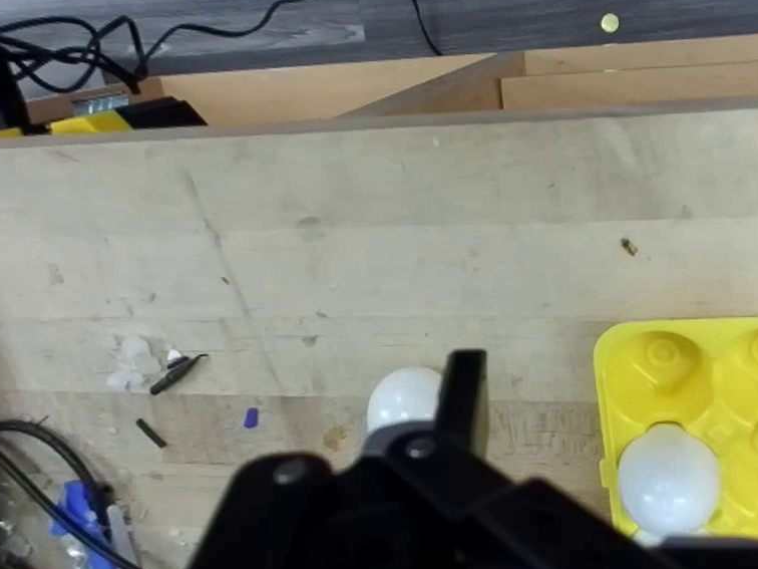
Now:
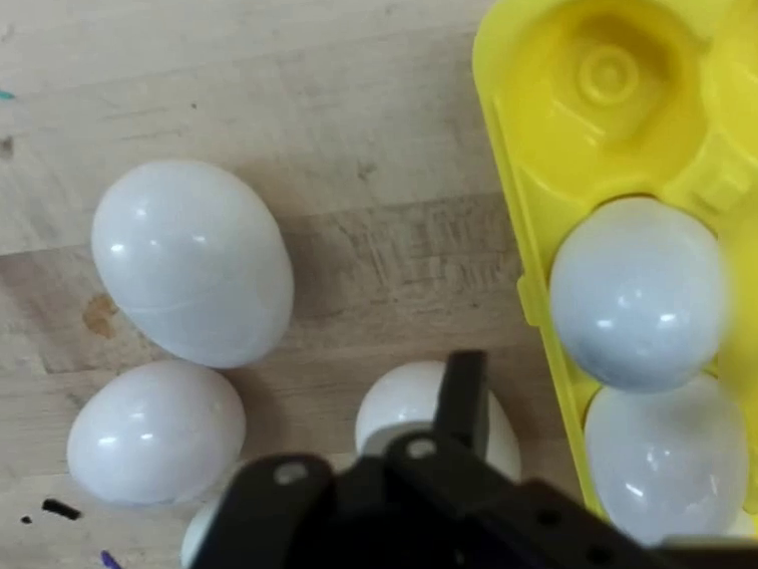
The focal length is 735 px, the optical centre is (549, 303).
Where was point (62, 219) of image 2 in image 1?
[330, 382]
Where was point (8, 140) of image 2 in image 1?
[314, 337]
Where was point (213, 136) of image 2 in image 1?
[433, 351]
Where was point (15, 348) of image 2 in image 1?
[274, 450]
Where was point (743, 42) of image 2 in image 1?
[738, 348]
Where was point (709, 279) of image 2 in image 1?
[705, 481]
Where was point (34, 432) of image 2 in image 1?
hidden
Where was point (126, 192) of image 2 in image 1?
[393, 387]
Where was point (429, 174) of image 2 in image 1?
[553, 387]
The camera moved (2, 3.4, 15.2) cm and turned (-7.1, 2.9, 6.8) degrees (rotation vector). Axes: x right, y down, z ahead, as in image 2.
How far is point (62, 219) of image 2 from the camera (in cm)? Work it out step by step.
In image 1: (330, 382)
Lens distortion: small
With the camera's turn undone = (330, 382) rotated by (7.1, -2.9, -6.8) degrees = (296, 319)
Parallax in x = 296 - 62 = 234 px
Pixels from centre = 296 - 549 = -253 px
Depth = (focal length · move right - pixels from centre · move ahead) / parallax = (735 · 2 - (-253) · 15.2) / 234 = (1470 - (-3845.6)) / 234 = 5315.6 / 234 = 22.7 cm
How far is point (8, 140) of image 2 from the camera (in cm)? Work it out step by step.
In image 1: (314, 337)
Lens distortion: small
With the camera's turn undone = (314, 337) rotated by (7.1, -2.9, -6.8) degrees = (273, 276)
Parallax in x = 273 - 8 = 265 px
Pixels from centre = 273 - 549 = -276 px
Depth = (focal length · move right - pixels from centre · move ahead) / parallax = (735 · 2 - (-276) · 15.2) / 265 = (1470 - (-4195.2)) / 265 = 5665.2 / 265 = 21.4 cm
